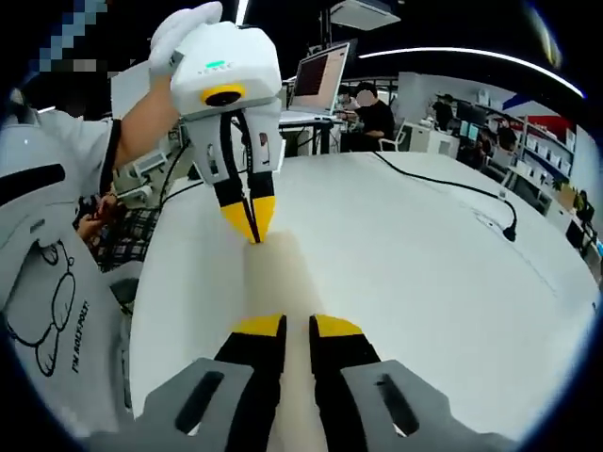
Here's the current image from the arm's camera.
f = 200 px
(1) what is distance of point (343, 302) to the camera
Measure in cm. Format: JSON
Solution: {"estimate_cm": 16.7}
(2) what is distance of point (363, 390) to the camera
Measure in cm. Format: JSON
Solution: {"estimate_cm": 4.2}
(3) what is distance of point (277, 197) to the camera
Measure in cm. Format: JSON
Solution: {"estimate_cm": 33.8}
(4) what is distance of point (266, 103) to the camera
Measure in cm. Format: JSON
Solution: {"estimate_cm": 13.2}
